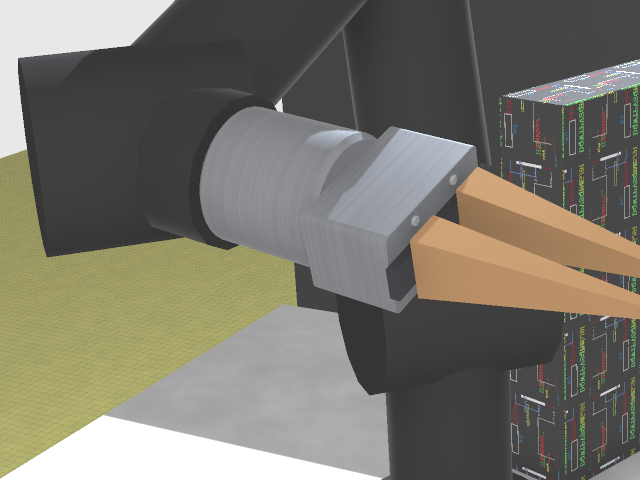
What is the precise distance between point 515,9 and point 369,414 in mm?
390

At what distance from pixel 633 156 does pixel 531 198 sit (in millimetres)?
367

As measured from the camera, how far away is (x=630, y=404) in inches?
39.54

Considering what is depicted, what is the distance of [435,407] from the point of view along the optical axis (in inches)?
32.55

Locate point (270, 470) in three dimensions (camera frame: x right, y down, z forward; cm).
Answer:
(-3.9, 18.0, 103.5)

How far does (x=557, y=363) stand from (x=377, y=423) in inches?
8.16

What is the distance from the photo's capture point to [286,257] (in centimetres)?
64.7

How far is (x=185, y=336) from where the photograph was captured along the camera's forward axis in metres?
3.877

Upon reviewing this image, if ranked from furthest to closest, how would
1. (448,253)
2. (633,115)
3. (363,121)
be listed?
(633,115) > (363,121) > (448,253)

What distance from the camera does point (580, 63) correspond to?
1184 millimetres

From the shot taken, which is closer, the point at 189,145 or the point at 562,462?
the point at 189,145

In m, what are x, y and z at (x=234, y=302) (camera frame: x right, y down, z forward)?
(-0.266, 0.194, 4.123)

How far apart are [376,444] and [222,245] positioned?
1.398 feet

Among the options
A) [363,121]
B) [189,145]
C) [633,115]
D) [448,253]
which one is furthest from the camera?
[633,115]

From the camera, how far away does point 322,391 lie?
1170mm

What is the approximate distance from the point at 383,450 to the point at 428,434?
0.226 metres

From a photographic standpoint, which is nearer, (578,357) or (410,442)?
(410,442)

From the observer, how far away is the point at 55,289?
4348 mm

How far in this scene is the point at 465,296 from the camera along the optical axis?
23.33 inches

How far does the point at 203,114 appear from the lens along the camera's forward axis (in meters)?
0.656

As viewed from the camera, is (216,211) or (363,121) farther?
(363,121)

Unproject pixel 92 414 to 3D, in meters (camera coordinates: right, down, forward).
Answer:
(-0.584, 0.448, 3.403)

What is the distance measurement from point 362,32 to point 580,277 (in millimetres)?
300
